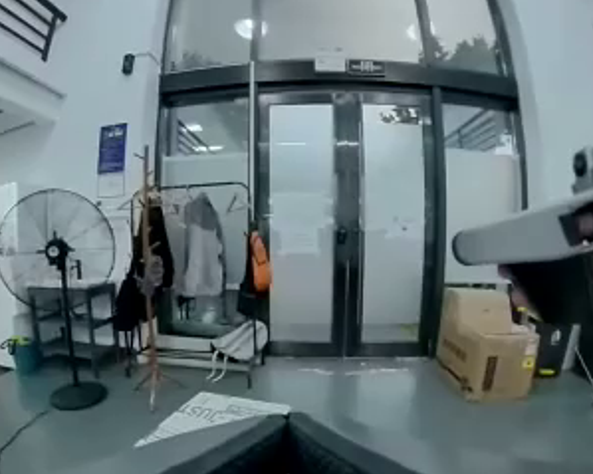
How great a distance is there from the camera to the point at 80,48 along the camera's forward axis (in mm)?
2423

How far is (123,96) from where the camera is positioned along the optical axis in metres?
2.384

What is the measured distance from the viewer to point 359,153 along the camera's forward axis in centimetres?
260.7

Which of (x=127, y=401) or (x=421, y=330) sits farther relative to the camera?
(x=421, y=330)

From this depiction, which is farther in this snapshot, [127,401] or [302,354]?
[302,354]

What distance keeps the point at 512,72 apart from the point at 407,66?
3.866 feet

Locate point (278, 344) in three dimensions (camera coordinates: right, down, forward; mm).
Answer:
(-158, 955, 2544)

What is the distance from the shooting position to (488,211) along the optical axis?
2534mm

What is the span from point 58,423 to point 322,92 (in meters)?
3.219

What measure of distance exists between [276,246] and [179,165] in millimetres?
1183

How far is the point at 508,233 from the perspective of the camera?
159mm

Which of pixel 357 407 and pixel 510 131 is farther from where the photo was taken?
pixel 510 131

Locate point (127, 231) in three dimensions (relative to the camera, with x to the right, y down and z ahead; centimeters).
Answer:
(-142.0, -7.5, 232.6)

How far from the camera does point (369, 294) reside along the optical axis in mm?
2559

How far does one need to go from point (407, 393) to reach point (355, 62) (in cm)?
279.7

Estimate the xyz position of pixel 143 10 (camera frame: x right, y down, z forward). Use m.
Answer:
(-1.457, -2.273, 2.419)

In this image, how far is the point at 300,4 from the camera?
2.667 m

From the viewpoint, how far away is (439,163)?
254.0 centimetres

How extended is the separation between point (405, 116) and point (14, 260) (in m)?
3.634

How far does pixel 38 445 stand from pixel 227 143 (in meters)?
2.621

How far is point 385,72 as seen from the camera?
2567mm
